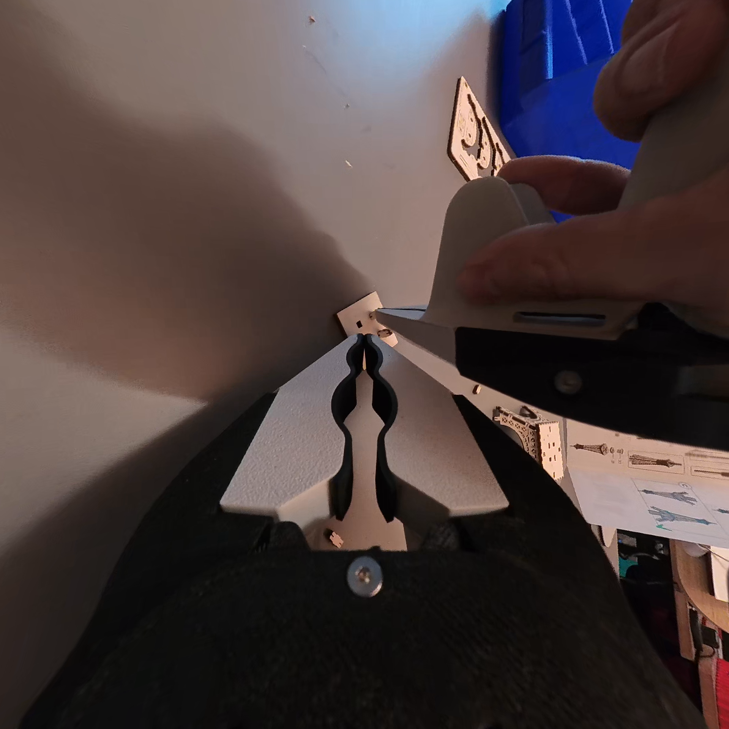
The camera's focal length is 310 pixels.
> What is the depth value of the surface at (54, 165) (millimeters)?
87 mm or so.
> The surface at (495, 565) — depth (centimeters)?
The camera is 5.1 cm from the surface at (495, 565).
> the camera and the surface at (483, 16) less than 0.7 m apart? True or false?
True
